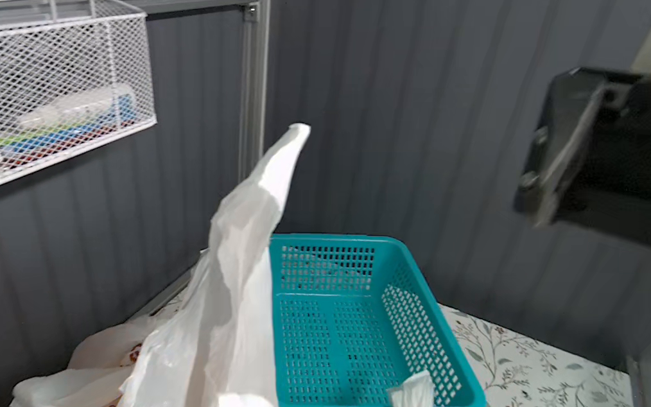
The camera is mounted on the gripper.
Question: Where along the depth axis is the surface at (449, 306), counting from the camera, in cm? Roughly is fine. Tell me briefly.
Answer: The surface at (449, 306) is at a depth of 88 cm.

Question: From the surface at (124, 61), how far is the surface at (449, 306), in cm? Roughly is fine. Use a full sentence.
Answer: The segment joining the surface at (124, 61) and the surface at (449, 306) has a length of 71 cm.

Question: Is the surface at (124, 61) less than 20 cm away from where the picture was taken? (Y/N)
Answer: N

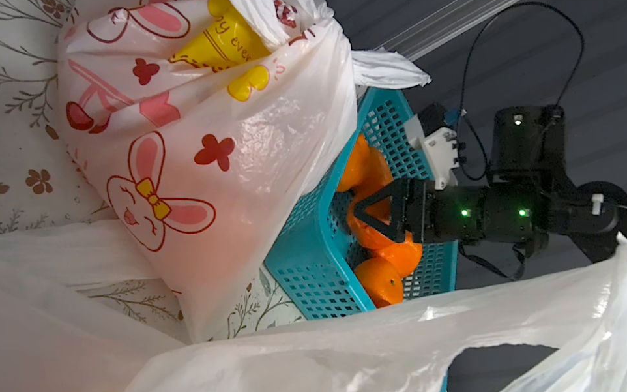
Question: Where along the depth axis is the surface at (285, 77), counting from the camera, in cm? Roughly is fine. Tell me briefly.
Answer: The surface at (285, 77) is at a depth of 30 cm.

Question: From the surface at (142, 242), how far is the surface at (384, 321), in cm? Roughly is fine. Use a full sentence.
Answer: The segment joining the surface at (142, 242) and the surface at (384, 321) has a length of 22 cm.

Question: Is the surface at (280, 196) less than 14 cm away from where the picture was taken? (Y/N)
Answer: N

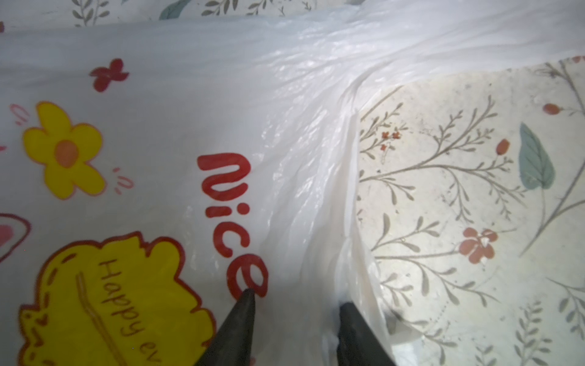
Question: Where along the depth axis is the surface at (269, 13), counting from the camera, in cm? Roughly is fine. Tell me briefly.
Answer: The surface at (269, 13) is at a depth of 12 cm.

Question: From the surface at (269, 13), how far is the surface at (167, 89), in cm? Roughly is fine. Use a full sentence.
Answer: The segment joining the surface at (269, 13) and the surface at (167, 89) has a length of 7 cm.

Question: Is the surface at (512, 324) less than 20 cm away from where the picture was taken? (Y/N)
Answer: Y

